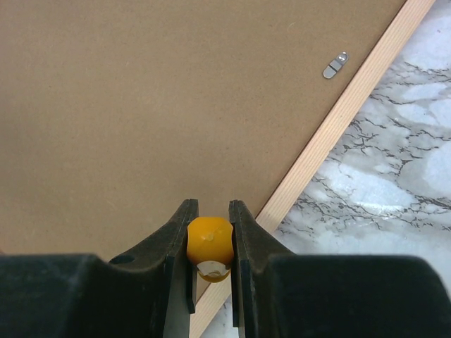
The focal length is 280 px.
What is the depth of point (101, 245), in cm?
22.1
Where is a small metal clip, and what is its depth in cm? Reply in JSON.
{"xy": [340, 60], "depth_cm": 19.9}
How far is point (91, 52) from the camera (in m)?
0.229
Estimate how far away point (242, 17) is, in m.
0.211
